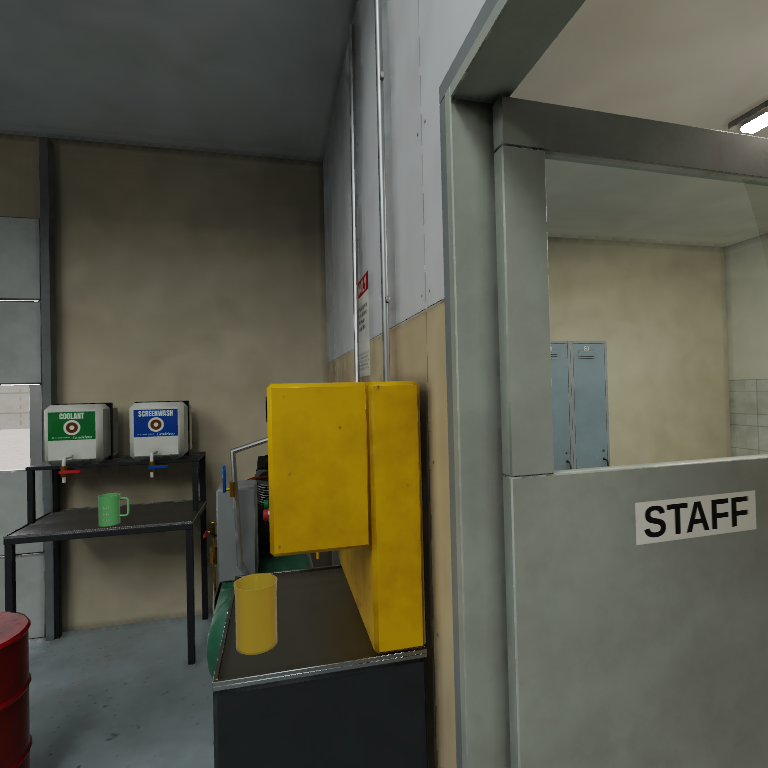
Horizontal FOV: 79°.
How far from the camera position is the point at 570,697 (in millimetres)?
945

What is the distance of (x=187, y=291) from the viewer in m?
3.155

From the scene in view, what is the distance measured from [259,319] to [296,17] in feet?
5.714

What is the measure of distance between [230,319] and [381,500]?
8.039 feet

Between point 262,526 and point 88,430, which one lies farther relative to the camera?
point 88,430

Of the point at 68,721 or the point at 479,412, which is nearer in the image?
the point at 479,412

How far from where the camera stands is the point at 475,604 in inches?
37.08

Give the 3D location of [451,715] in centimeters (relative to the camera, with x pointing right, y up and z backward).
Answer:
(15.3, -75.1, -105.4)

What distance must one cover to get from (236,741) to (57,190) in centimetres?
332.9

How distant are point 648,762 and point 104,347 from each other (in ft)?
10.852

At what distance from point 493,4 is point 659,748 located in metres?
1.485

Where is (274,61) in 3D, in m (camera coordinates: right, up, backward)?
(-0.552, 1.626, -2.346)

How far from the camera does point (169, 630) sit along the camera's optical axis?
2932 mm

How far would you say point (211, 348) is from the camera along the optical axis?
10.442ft

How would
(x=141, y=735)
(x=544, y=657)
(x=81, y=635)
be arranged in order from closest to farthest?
1. (x=544, y=657)
2. (x=141, y=735)
3. (x=81, y=635)

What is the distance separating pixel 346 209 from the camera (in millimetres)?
2373

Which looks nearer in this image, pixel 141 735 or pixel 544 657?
pixel 544 657

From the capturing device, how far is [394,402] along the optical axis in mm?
1138

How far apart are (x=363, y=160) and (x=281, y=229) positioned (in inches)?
60.70

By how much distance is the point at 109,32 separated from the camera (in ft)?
7.002

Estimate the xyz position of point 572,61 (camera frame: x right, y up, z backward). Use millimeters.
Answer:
(710, 1215, -1753)

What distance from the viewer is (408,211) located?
1304mm

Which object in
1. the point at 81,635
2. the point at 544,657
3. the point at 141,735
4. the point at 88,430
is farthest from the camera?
the point at 81,635
